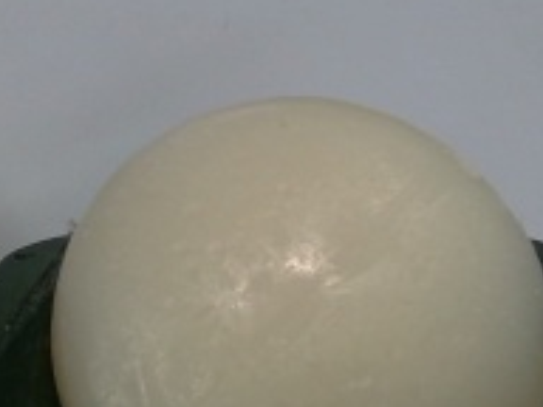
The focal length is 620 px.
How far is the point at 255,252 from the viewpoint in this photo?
0.230ft

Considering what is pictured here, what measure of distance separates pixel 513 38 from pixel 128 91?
0.147m

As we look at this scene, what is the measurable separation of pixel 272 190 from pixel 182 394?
2.6 cm

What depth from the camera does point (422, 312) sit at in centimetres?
6.9

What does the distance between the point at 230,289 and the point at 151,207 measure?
0.015 metres

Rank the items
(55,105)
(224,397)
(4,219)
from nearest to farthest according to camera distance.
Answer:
(224,397) < (4,219) < (55,105)

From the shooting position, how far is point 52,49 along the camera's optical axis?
0.735 feet

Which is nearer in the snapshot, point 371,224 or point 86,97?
point 371,224

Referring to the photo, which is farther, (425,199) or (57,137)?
(57,137)

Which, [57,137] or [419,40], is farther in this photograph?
[419,40]

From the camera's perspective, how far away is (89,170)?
0.197m

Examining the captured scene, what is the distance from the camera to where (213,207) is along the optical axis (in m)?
0.073

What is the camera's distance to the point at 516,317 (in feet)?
0.243

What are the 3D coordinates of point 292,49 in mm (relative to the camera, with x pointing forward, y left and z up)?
(233, -7, 57)

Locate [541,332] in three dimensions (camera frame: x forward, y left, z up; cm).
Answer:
(7.6, -3.3, -1.6)

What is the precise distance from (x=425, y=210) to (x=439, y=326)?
0.046ft

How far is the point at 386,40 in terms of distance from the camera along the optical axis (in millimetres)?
239

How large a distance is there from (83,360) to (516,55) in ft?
0.714

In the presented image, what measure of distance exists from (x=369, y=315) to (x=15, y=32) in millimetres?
206

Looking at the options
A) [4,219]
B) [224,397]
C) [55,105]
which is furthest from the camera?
[55,105]

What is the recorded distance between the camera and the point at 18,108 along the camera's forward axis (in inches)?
8.21

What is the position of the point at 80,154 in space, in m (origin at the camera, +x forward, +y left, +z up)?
(0.201, 0.064, 0.016)

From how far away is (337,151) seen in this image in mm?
77
